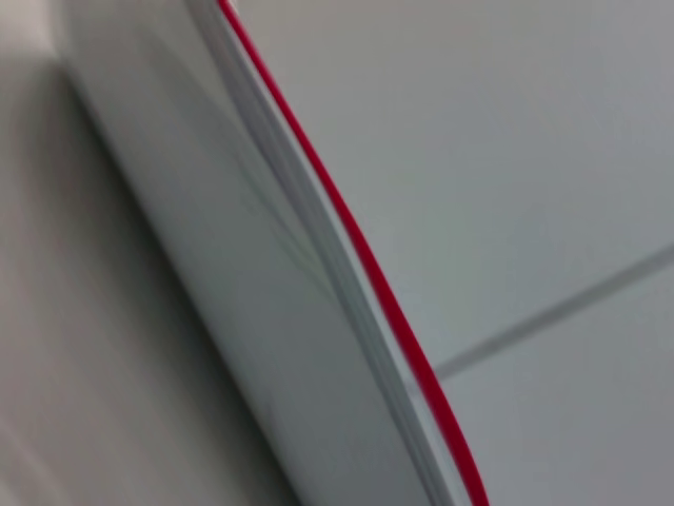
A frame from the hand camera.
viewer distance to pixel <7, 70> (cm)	31.9
